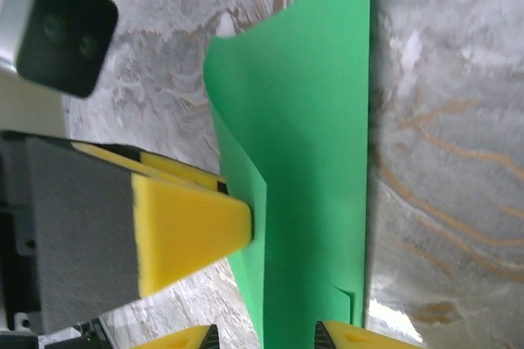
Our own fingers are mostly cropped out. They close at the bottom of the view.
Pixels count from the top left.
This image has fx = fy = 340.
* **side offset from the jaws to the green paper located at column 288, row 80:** Right 0.9 cm.
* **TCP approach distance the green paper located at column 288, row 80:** 6.8 cm.
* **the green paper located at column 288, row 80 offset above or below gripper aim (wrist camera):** Up 6.1 cm.
